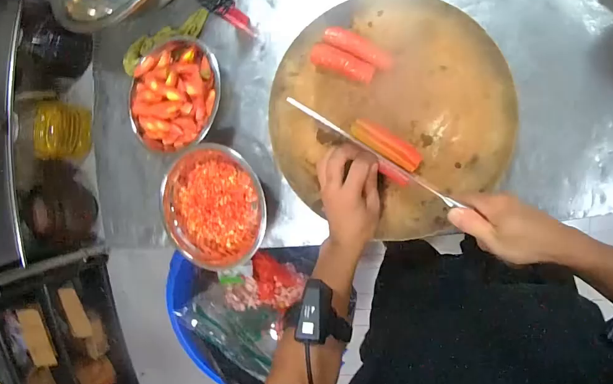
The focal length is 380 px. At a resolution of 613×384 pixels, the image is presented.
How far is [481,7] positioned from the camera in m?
0.464

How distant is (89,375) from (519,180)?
1.748 meters

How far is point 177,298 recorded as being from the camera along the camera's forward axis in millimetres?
925

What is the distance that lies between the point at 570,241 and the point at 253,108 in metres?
0.470

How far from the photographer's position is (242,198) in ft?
1.936

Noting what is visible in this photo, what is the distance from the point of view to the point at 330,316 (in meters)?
0.408

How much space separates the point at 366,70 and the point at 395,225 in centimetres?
21.2

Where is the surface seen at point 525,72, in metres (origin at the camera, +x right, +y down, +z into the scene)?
(0.308, -0.171, 0.457)

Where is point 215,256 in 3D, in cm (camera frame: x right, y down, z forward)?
(-14.9, 10.3, 59.4)

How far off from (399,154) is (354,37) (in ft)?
0.561

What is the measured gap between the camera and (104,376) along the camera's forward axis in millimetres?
1398

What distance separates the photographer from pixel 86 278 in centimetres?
131.6

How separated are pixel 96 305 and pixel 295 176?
4.394 ft

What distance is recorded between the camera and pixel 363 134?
490 millimetres

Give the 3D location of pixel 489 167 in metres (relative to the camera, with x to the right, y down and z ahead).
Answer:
(0.238, -0.032, 0.458)

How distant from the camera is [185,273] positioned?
3.043 feet

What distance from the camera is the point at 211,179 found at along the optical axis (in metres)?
0.576
